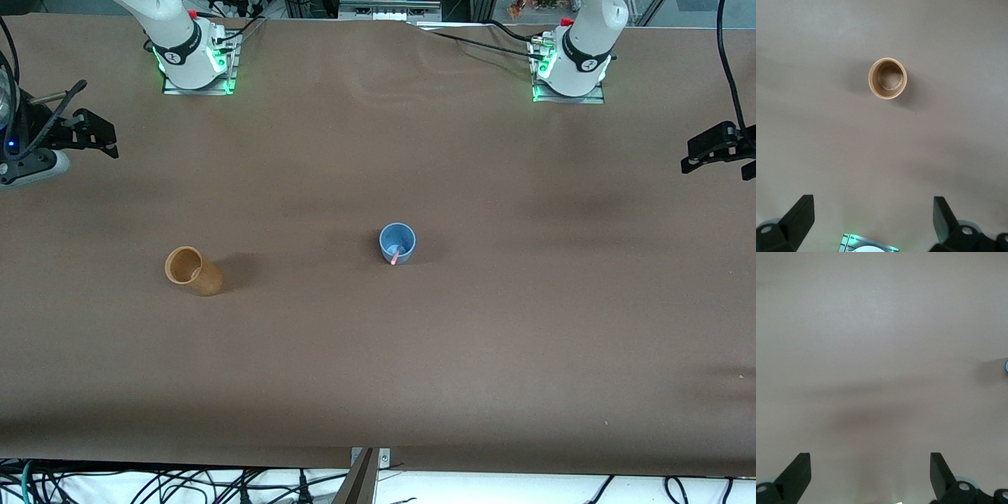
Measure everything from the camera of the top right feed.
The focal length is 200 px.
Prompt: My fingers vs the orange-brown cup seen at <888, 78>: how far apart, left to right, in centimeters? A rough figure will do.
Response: 1 right

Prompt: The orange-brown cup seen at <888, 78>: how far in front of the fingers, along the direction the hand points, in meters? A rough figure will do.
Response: 0.39

